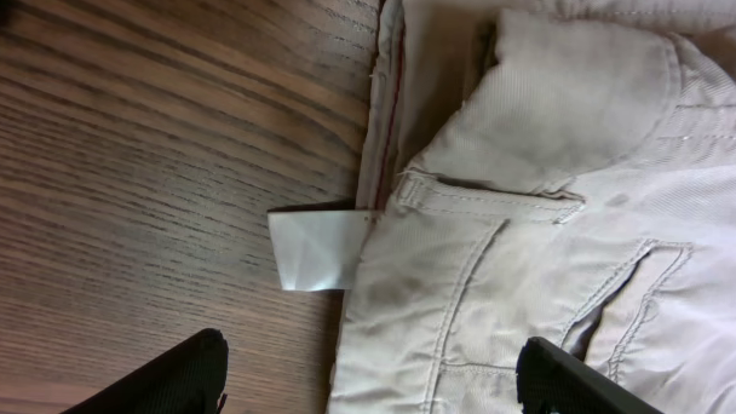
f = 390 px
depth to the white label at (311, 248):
151 mm
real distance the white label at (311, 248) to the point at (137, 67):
81 mm
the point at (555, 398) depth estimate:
77 mm
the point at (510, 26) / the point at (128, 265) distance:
151 mm
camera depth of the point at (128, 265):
145 mm
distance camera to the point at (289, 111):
125 mm
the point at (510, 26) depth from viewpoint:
107 mm
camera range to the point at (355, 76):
122 mm
